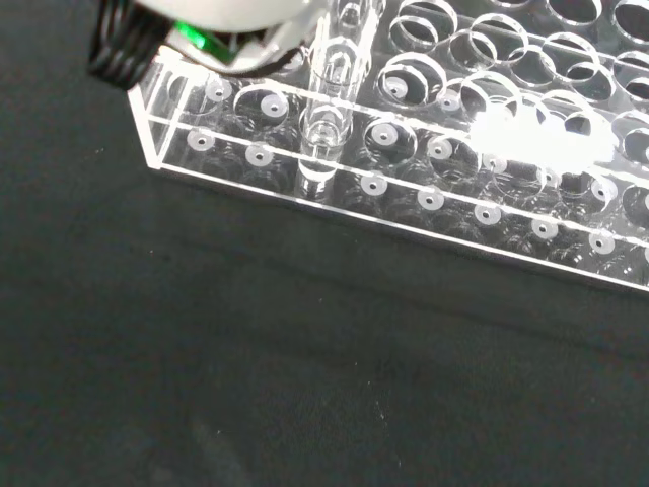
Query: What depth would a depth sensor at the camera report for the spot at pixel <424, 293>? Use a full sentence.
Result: The depth of the spot at pixel <424, 293> is 24.2cm.
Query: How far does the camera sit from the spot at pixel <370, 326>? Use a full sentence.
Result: The depth of the spot at pixel <370, 326> is 23.4cm.
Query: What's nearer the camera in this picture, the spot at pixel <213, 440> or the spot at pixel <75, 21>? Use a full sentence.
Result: Measured from the camera, the closer of the spot at pixel <213, 440> and the spot at pixel <75, 21> is the spot at pixel <213, 440>.
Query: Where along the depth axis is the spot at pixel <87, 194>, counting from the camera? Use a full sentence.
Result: The estimated depth of the spot at pixel <87, 194> from the camera is 24.1cm.
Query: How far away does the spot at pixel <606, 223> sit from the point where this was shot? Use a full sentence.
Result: The depth of the spot at pixel <606, 223> is 25.0cm.
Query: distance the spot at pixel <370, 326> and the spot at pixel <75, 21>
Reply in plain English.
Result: Straight-line distance, the spot at pixel <370, 326> to the spot at pixel <75, 21>: 18.4cm.
